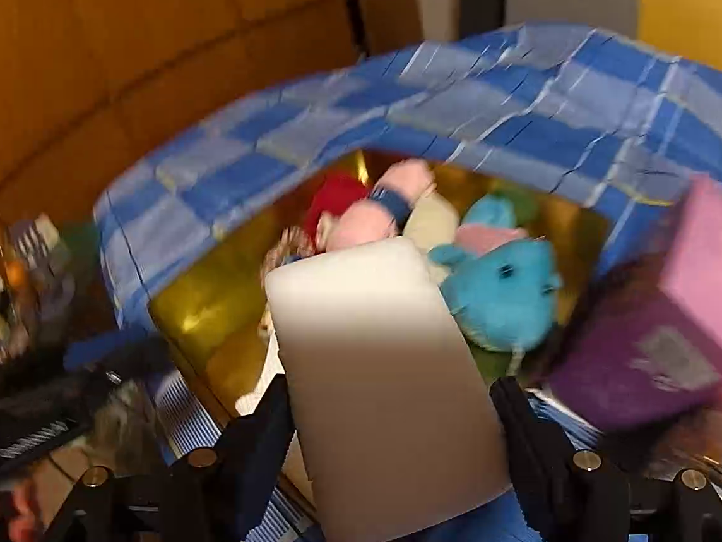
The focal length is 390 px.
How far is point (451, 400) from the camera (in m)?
0.106
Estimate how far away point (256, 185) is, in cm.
48.9
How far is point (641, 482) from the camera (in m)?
0.067
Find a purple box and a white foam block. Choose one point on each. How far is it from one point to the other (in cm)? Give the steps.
Purple box: pixel (668, 336), depth: about 12.3 cm
White foam block: pixel (372, 342), depth: about 11.8 cm
Difference in the image plane: about 11.4 cm
Depth difference = 12.3 - 11.8 = 0.5 cm
Total distance = sqrt(difference in the image plane^2 + depth difference^2) = sqrt(11.4^2 + 0.5^2) = 11.4 cm
